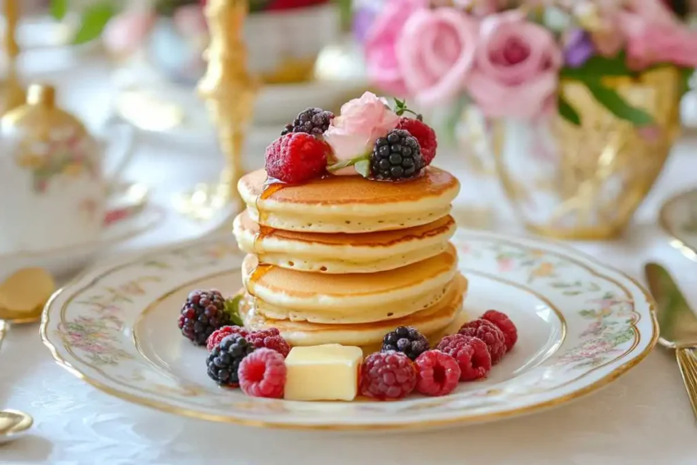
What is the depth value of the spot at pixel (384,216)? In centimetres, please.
Approximately 61.7 centimetres.
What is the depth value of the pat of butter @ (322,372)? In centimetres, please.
Approximately 57.0 centimetres.
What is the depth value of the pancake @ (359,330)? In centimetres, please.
Approximately 62.0 centimetres.
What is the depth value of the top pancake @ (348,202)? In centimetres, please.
Approximately 60.8 centimetres.
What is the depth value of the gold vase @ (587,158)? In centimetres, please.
Approximately 80.5 centimetres.
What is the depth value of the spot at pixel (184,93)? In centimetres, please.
Approximately 101.7 centimetres.
